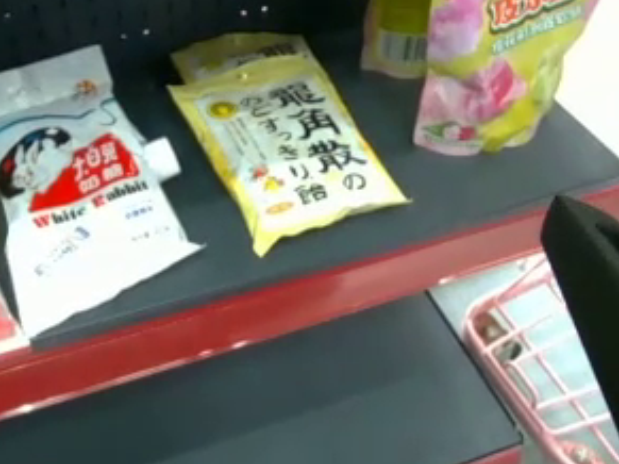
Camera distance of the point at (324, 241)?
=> Around 53.1 centimeters
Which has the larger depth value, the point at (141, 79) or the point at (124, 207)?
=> The point at (141, 79)
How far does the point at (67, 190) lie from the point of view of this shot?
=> Around 48.7 centimeters
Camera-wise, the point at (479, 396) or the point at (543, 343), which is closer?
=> The point at (479, 396)
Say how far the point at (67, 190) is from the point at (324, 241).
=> Around 19.3 centimeters
